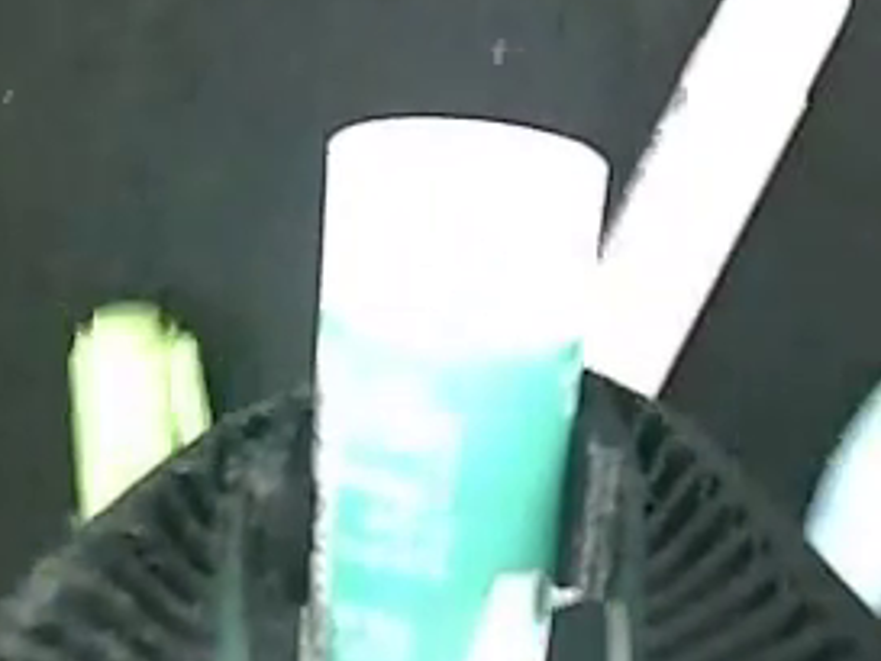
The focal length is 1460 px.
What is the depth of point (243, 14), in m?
0.170
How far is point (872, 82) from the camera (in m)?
0.175
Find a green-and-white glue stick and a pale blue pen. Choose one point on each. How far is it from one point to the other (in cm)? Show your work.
Green-and-white glue stick: pixel (463, 224), depth: about 11.6 cm
Pale blue pen: pixel (872, 514), depth: about 18.4 cm
Gap in the image plane: about 6.1 cm
Depth gap = 18.4 - 11.6 = 6.8 cm
Distance = sqrt(gap in the image plane^2 + depth gap^2) = sqrt(6.1^2 + 6.8^2) = 9.1 cm
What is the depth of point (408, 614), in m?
0.123
